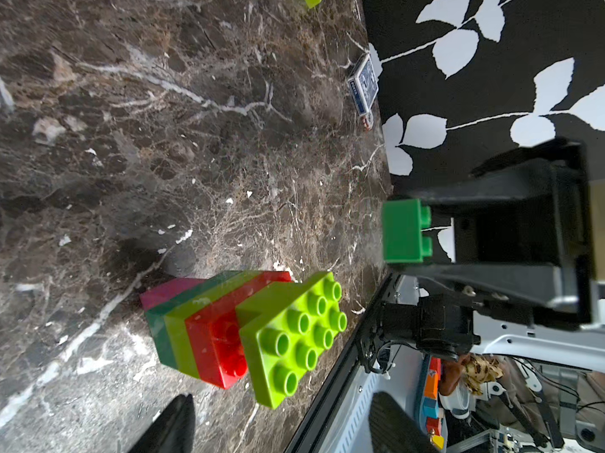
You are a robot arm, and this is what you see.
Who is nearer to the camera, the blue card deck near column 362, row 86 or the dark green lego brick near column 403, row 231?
The dark green lego brick.
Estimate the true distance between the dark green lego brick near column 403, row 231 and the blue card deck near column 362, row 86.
42.9 centimetres.
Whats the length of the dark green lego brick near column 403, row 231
3.3 centimetres.
